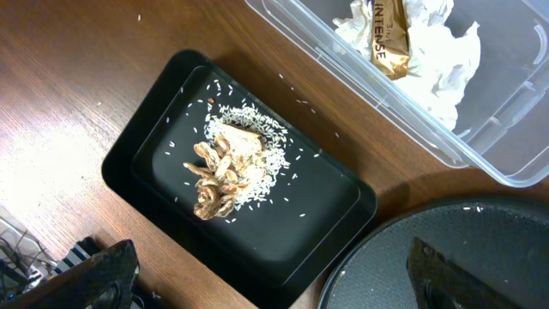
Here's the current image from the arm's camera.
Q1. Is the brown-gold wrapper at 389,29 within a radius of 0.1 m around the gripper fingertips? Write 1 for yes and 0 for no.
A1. 0

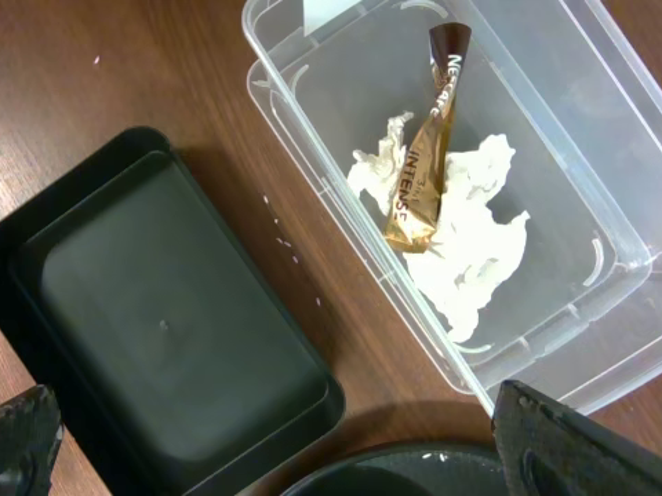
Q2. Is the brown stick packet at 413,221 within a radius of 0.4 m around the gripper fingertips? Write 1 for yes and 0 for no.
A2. 1

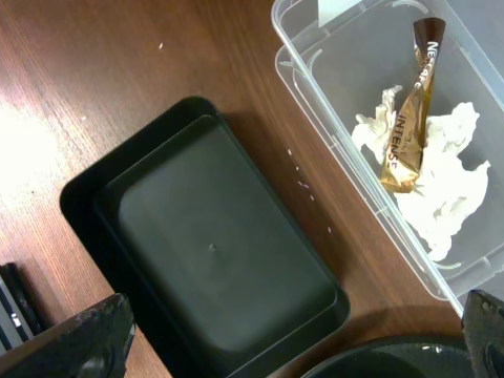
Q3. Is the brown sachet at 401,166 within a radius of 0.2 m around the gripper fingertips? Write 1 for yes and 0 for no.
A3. 0

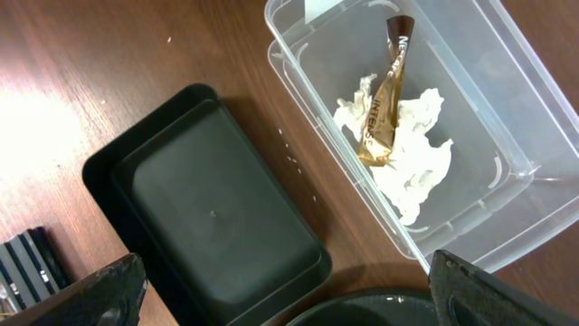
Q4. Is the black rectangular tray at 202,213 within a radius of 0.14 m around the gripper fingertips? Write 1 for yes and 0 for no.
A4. 0

